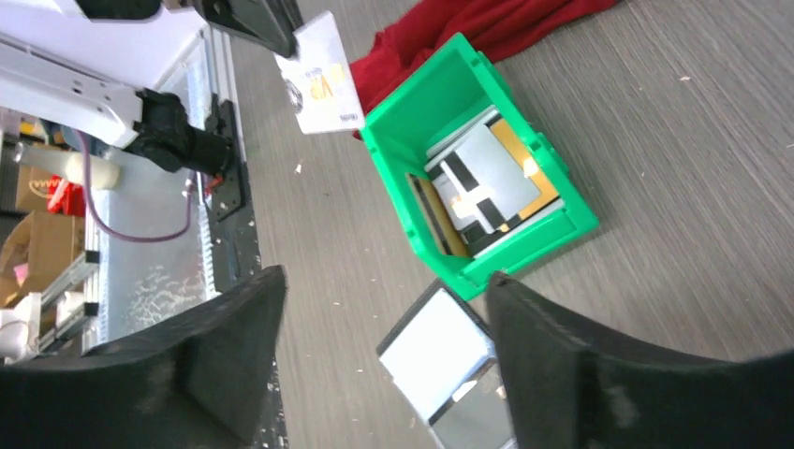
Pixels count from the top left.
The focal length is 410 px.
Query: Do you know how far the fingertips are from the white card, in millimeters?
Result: The fingertips are 127 mm from the white card.
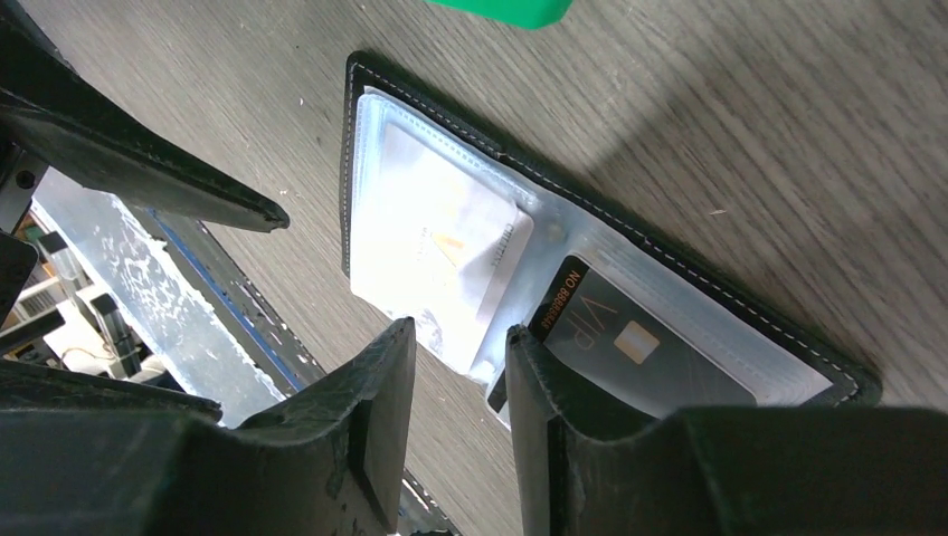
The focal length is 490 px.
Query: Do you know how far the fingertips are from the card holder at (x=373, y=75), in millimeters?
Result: The fingertips are 81 mm from the card holder.
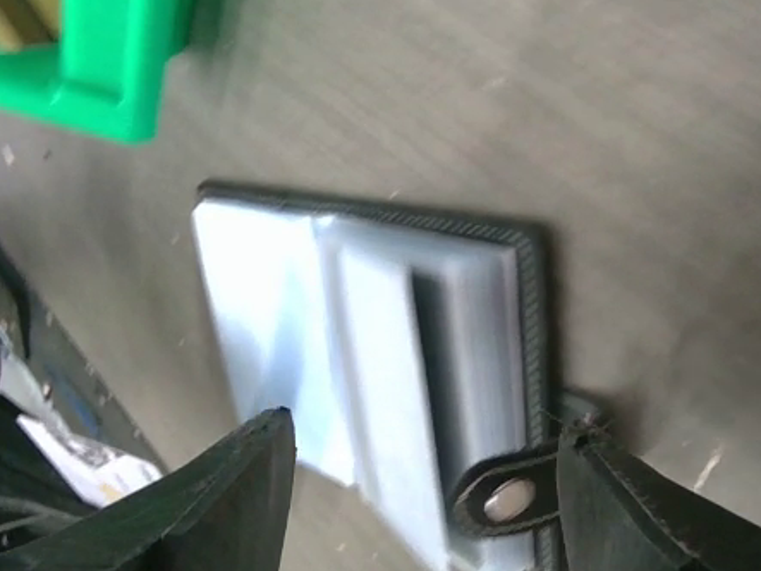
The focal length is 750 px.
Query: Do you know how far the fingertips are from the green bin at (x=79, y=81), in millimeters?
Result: The fingertips are 154 mm from the green bin.
